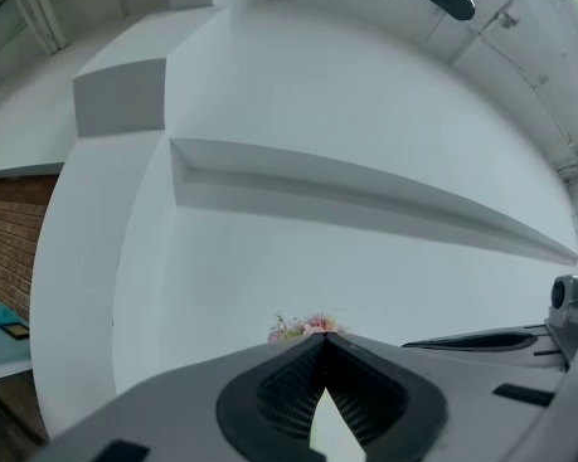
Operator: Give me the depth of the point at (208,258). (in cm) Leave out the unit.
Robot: 57.4
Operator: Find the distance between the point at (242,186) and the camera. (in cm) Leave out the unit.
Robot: 65.7
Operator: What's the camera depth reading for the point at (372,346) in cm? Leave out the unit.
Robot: 7.9
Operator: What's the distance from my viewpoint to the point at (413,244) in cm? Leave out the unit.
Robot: 65.4
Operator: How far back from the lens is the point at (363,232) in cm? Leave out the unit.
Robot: 64.9
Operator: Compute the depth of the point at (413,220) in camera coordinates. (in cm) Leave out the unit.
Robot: 68.6
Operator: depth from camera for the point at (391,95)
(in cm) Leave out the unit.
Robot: 67.8
